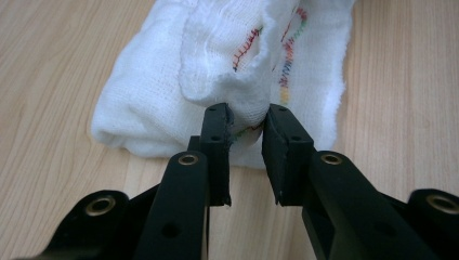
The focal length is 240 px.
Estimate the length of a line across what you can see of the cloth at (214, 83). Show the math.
True size: about 13.9 cm
Opposite edges: (106, 83), (343, 83)
Apparent size = 343 - 106 = 237 px
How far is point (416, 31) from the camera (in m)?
0.14
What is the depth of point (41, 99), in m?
0.19
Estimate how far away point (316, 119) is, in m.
0.13
